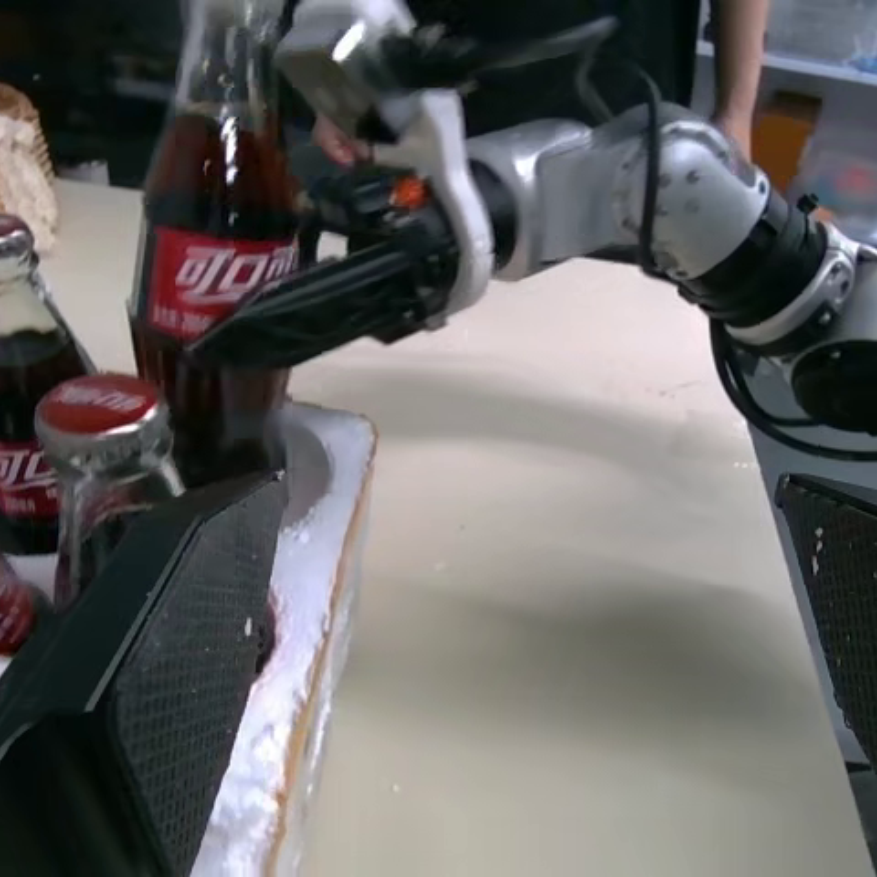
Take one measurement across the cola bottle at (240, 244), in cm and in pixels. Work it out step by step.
True size: about 4.5 cm
Edges: (142, 238), (297, 248)
Apparent size = sqrt((297 - 142)^2 + (248 - 238)^2) = 155 px
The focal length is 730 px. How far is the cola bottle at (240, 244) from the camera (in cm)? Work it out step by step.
Depth = focal length * true size / apparent size = 730 * 4.5 / 155 = 21.2 cm
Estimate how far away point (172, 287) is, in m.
0.216
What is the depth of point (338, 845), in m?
0.259
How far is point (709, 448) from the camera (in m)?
0.487
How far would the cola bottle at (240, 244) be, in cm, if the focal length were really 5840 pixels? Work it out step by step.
Depth = focal length * true size / apparent size = 5840 * 4.5 / 155 = 169.5 cm
